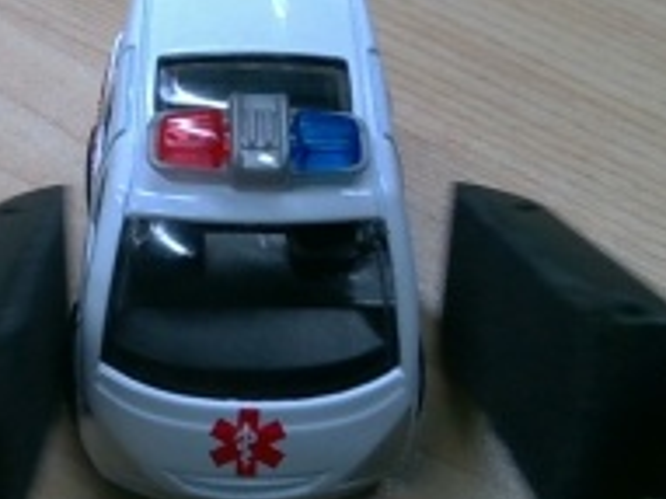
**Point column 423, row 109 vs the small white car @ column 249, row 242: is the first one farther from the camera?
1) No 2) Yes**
2)

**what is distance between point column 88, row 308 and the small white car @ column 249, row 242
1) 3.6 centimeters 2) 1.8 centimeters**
2)

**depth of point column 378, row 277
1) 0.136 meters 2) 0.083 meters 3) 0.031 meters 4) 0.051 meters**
2)

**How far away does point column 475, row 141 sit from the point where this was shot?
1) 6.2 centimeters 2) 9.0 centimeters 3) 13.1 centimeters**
3)

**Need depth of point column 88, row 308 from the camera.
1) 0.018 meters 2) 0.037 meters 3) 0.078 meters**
3)

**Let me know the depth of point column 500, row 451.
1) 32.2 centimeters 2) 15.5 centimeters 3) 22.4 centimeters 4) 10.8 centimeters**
4)

